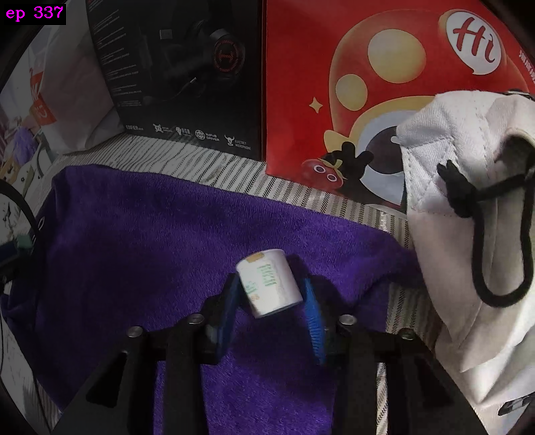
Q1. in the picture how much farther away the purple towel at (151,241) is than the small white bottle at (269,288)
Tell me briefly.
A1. Close to 39 millimeters.

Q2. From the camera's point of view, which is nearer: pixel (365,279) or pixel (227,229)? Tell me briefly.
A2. That would be pixel (365,279).

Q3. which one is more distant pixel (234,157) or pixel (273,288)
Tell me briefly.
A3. Pixel (234,157), I'd say.

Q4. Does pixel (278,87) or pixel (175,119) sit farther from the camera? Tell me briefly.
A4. Pixel (175,119) is the farther one.

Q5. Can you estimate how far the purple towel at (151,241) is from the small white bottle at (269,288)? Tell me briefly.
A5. Somewhere around 100 millimeters.

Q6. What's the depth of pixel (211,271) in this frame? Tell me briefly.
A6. Pixel (211,271) sits about 127 millimeters away.

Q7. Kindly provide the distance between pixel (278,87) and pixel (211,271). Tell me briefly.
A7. Around 124 millimeters, point to point.

